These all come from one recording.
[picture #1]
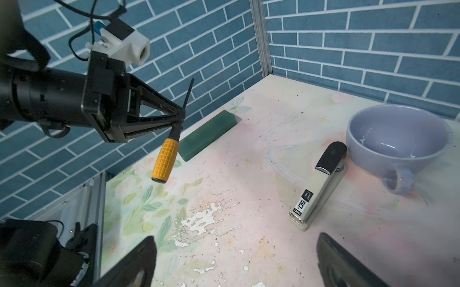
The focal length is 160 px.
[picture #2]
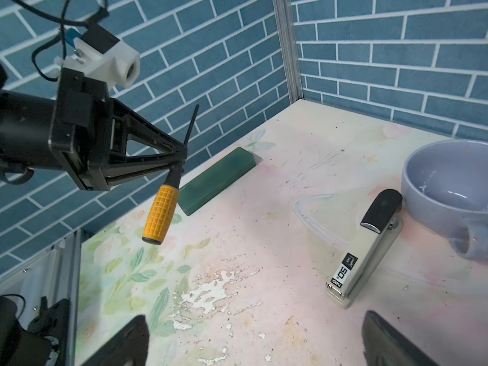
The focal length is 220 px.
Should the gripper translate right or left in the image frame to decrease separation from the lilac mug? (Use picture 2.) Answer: Right
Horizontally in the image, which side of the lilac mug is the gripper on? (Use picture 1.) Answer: Left
